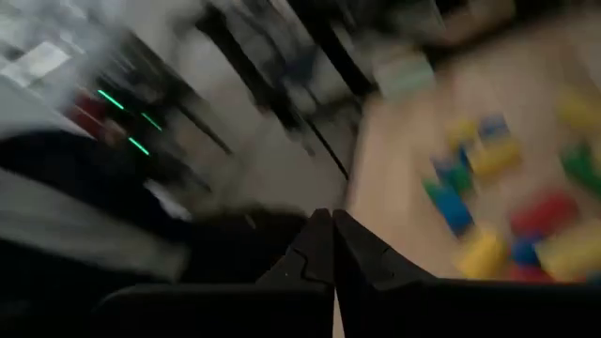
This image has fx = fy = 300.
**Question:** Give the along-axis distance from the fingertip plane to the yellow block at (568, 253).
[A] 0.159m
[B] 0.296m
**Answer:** [A] 0.159m

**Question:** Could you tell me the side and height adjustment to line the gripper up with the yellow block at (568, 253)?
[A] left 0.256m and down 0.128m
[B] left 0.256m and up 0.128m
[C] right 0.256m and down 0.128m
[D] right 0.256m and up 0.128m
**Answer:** [C] right 0.256m and down 0.128m

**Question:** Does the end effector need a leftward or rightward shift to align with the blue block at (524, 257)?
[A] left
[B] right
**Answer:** [B] right

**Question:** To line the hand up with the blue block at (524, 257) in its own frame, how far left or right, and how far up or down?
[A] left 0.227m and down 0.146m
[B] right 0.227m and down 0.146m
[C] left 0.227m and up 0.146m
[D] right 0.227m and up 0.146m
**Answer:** [B] right 0.227m and down 0.146m

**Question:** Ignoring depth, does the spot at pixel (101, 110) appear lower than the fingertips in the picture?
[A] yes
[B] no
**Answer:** [B] no

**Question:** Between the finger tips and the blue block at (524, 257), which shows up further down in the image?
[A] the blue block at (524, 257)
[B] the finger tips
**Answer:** [A] the blue block at (524, 257)

